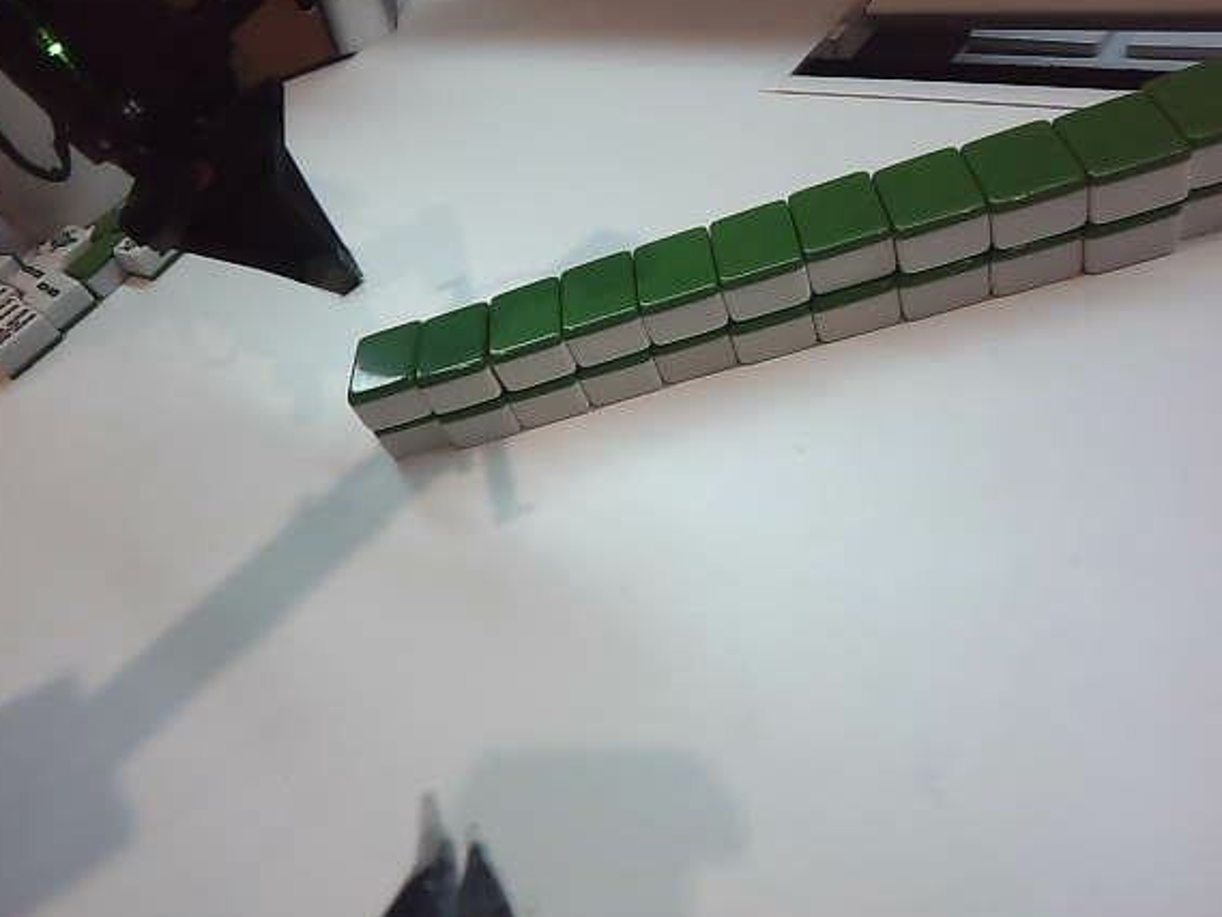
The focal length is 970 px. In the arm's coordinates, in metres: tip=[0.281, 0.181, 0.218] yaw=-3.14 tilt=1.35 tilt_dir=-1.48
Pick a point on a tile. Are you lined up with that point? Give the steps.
Tile: pixel (928, 192)
Where the gripper would land, going straight down: below the image
Gap right in the image ~ 0.102 m
Gap up in the image ~ 0.296 m
Image right, in the arm's axes = (cos(yaw), sin(yaw)) = (cos(-3.14), sin(-3.14)) = (-1.000, -0.002)
Image up, in the arm's axes = (-sin(yaw), cos(yaw)) = (0.002, -1.000)
Move = gap right * image right + gap up * image up = 0.102 * (-1.000, -0.002) + 0.296 * (0.002, -1.000) = (-0.101, -0.296) m
Goal = tip + move = (0.281, 0.181) + (-0.101, -0.296) = (0.180, -0.115) m
Length of the move = sqrt((-0.101)**2 + (-0.296)**2) = 0.313 m
Lined up (within 0.02 m)? 0.313 >= 0.02, so no
